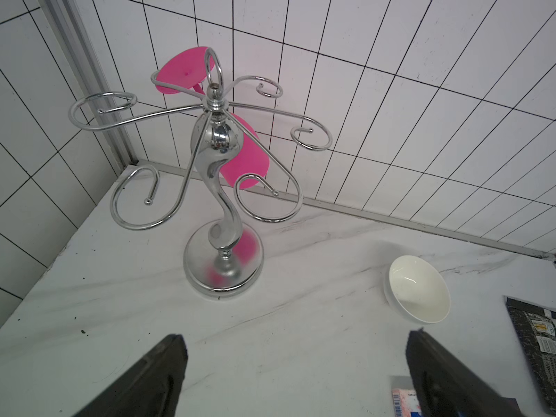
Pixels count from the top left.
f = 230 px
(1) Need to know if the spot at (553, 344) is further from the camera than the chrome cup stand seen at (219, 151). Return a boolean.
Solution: true
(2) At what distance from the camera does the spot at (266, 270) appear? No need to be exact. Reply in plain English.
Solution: The spot at (266, 270) appears at a camera distance of 46 centimetres.
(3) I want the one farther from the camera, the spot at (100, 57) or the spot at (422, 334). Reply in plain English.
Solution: As for the spot at (100, 57) and the spot at (422, 334), the farther away is the spot at (100, 57).
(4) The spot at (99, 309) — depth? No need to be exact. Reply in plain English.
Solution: Seen from the camera, the spot at (99, 309) lies at a depth of 38 centimetres.
